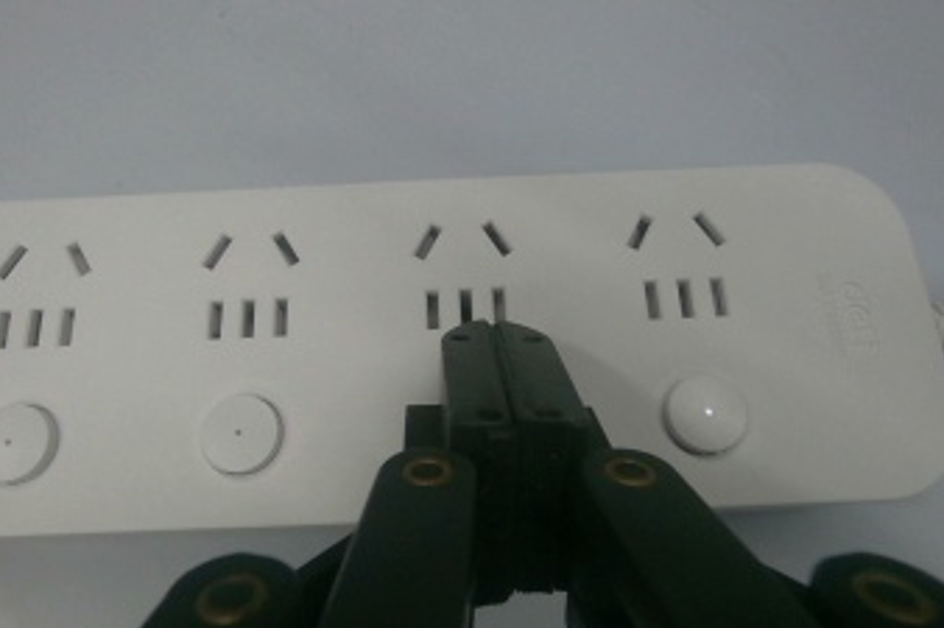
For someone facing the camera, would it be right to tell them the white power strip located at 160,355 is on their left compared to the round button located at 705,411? no
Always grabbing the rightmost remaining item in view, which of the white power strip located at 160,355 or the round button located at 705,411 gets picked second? the white power strip
